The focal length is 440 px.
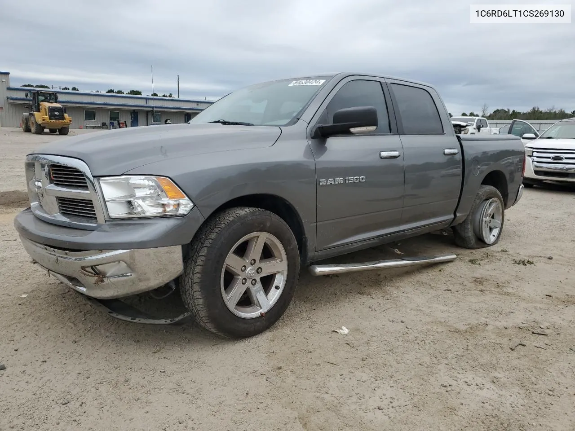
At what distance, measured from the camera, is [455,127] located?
5852 mm

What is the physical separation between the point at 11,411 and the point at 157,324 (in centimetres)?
90

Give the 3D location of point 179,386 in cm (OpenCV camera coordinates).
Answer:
(-60, 95, 246)

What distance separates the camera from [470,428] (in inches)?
83.9

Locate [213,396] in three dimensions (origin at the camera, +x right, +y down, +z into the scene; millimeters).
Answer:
(-398, 971, 2373)

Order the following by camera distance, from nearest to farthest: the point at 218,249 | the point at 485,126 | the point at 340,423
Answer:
the point at 340,423, the point at 218,249, the point at 485,126

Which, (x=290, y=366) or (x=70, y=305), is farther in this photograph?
(x=70, y=305)

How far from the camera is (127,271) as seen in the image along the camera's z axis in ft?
8.15

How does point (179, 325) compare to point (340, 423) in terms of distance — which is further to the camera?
point (179, 325)

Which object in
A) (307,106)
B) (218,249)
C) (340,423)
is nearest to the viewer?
(340,423)

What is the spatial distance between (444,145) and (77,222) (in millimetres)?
3447

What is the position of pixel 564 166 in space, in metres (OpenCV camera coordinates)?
(6.34, -1.11, 10.12)

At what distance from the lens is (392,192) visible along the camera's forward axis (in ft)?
12.5

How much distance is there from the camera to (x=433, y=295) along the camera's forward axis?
3818mm

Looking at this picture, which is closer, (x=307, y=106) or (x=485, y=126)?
(x=307, y=106)

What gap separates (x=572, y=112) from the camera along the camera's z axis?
31.9 meters

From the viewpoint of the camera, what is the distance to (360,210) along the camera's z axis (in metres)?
3.58

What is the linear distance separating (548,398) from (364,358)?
39.4 inches

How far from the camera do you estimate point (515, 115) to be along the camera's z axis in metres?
36.1

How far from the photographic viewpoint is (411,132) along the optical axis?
4.20m

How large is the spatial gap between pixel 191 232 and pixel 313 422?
48.0 inches

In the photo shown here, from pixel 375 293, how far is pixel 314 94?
1763 millimetres

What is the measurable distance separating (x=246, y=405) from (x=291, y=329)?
2.91 feet
